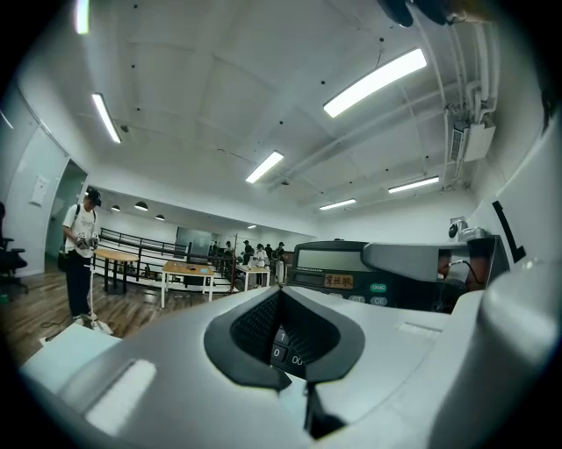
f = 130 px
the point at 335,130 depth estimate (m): 2.1
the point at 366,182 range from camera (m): 3.3
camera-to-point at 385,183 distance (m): 3.1
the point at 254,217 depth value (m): 4.2
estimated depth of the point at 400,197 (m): 3.3
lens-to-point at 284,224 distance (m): 4.8
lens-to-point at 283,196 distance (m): 4.9
